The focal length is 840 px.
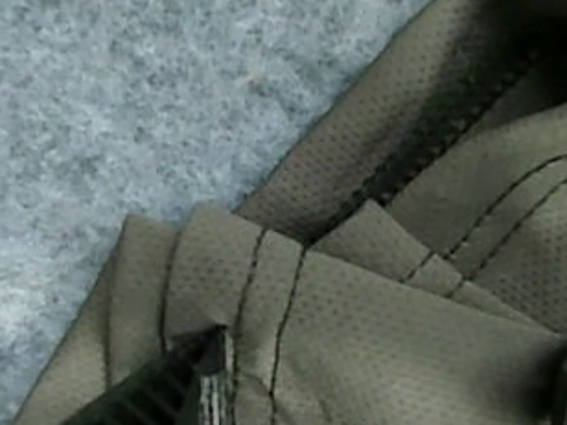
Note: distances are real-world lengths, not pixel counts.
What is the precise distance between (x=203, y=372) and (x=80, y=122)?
4.0 centimetres

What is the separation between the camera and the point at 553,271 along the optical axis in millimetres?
128

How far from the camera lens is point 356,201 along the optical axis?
0.126m

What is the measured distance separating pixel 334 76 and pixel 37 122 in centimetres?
4.3

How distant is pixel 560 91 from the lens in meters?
0.125

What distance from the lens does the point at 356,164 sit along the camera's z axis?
4.90 inches

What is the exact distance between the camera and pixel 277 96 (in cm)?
12.2

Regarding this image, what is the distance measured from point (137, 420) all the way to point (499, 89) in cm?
7.0

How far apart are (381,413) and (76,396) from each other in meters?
0.047

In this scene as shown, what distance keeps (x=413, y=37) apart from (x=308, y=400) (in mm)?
56

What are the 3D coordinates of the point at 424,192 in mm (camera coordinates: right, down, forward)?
(21, -3, 128)

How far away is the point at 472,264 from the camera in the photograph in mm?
129

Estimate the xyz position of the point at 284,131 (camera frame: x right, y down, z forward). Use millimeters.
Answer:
(0, -12, 124)

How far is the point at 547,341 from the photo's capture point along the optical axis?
0.128 m

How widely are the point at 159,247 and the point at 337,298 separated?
1.10 inches

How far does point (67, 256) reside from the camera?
0.412ft

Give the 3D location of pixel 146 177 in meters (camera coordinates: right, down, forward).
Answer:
(-0.020, -0.005, 0.123)

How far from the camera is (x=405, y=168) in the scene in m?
0.126
